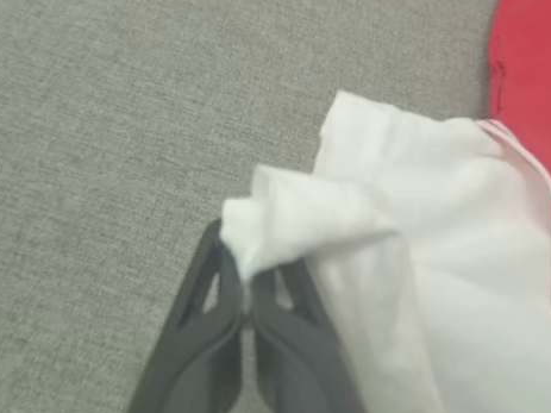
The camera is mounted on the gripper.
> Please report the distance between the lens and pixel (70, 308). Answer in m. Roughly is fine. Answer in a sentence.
I'd say 0.16 m.
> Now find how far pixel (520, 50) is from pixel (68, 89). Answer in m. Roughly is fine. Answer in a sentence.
It comes to 0.20 m.
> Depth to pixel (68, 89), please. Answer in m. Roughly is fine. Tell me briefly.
Somewhere near 0.20 m.
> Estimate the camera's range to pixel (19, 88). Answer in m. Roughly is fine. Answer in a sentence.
It's 0.20 m away.
